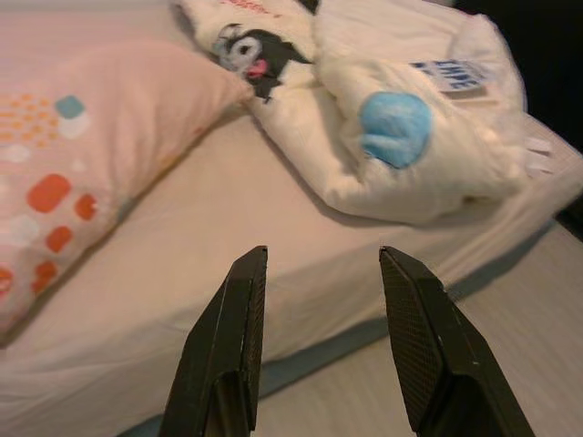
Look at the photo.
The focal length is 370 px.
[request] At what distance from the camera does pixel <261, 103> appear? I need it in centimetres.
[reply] 57.1 cm
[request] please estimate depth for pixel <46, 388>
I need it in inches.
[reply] 13.1 in
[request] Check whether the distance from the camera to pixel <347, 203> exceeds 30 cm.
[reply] yes
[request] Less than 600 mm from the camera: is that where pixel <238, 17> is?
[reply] no
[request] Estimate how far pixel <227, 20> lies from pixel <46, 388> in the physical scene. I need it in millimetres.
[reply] 662 mm
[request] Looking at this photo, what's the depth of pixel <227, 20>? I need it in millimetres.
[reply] 718 mm
